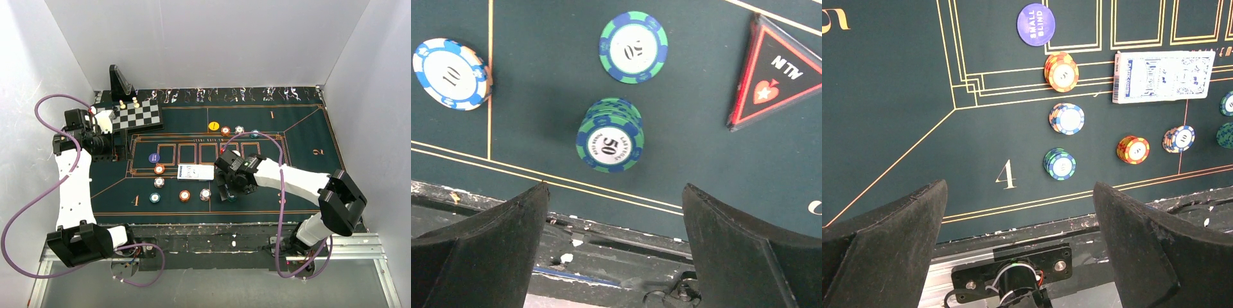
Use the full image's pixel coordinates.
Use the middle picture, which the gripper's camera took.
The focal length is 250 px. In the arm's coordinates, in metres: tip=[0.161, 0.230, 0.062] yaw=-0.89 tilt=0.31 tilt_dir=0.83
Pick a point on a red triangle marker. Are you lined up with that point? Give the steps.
Red triangle marker: pixel (773, 73)
Going straight down, the gripper lands at: (615, 173)
Error right in the picture ~ 0.093 m
Error up in the picture ~ 0.059 m
Picture right, in the arm's axes = (cos(yaw), sin(yaw)) = (cos(-0.89), sin(-0.89)) = (0.629, -0.777)
Picture up, in the arm's axes = (-sin(yaw), cos(yaw)) = (0.777, 0.629)
Move = error right * picture right + error up * picture up = 0.093 * (0.629, -0.777) + 0.059 * (0.777, 0.629) = (0.104, -0.035) m
Target = tip + move = (0.161, 0.230) + (0.104, -0.035) = (0.265, 0.195) m
Distance to move = sqrt(0.104**2 + (-0.035)**2) = 0.110 m
Lined up (within 0.02 m)? 0.110 >= 0.02, so no
